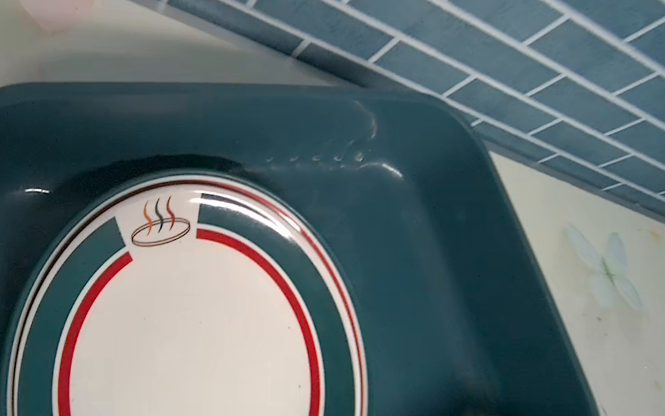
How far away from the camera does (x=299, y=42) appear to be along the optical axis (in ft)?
1.304

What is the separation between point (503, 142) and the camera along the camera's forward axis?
56.5 centimetres

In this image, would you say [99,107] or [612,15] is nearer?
[99,107]

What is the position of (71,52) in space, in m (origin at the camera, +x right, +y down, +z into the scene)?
(-0.167, -0.092, 0.260)

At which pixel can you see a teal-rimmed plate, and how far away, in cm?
(192,364), 23.9 cm

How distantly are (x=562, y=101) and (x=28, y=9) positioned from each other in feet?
1.566

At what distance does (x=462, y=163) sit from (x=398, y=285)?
3.81 inches

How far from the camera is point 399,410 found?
1.090 ft

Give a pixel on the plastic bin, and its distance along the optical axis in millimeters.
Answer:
(477, 255), 372 millimeters

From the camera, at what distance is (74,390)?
198 mm

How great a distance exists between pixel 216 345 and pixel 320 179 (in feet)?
0.470

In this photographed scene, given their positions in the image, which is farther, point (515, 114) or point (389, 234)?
point (515, 114)

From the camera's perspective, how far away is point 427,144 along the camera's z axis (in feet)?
1.217

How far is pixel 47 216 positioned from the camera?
8.73 inches

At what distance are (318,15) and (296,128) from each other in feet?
0.402

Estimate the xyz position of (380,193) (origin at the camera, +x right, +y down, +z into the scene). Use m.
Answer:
(0.033, -0.011, 0.381)

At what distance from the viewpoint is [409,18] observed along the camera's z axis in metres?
0.386

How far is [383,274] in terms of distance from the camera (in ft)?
1.183

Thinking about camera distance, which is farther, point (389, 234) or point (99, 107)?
point (389, 234)
